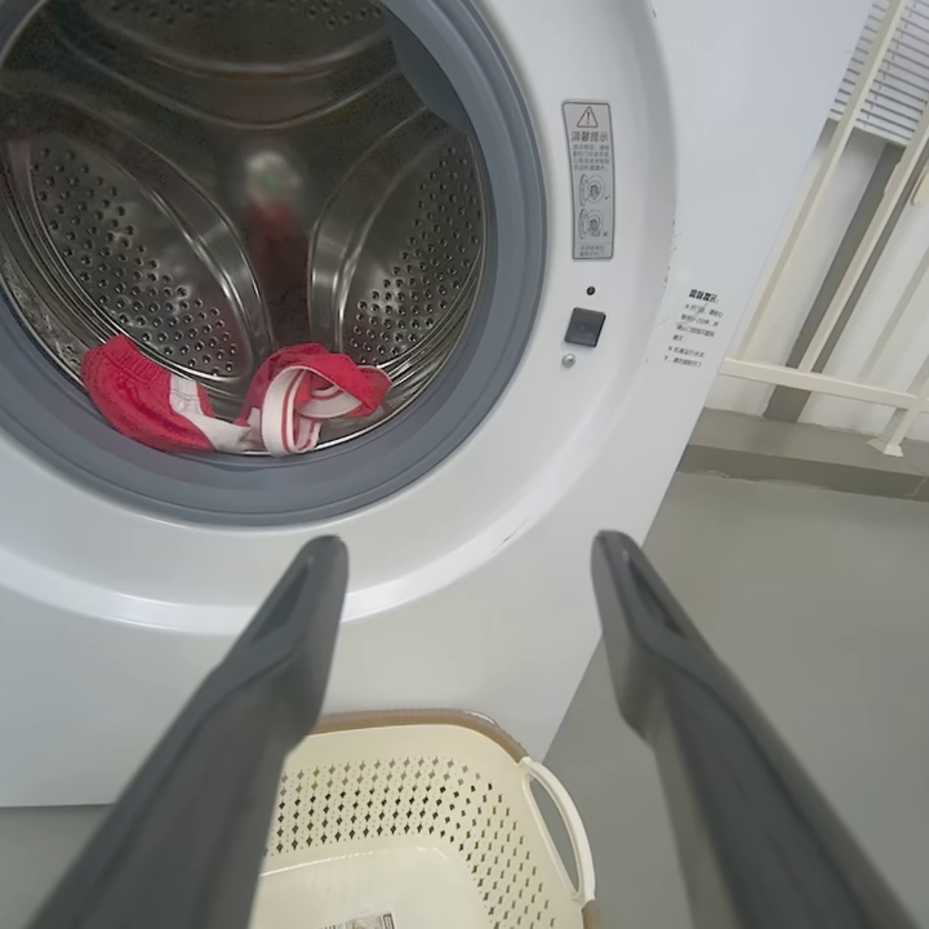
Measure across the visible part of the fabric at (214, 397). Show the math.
True size ~ 19.0 cm
Edge pixels: (89, 391), (379, 405)
Size in the image = sqrt((379 - 89)**2 + (405 - 391)**2) = 290 px
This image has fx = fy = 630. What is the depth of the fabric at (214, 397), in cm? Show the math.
Depth = focal length * true size / size in the image = 630 * 19.0 / 290 = 41.3 cm
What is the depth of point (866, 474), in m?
1.33
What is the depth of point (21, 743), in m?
0.45
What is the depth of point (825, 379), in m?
1.35
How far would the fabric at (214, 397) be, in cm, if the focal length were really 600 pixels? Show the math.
Depth = focal length * true size / size in the image = 600 * 19.0 / 290 = 39.3 cm
